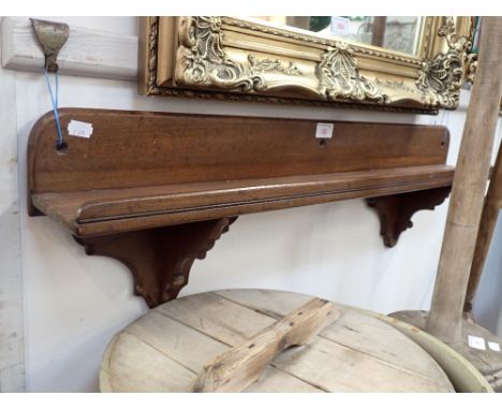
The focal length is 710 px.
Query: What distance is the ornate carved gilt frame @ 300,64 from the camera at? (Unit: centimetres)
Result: 149.3
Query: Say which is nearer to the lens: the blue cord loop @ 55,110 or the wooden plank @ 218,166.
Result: blue cord loop
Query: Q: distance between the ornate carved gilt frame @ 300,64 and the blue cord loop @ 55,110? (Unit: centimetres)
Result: 53.0
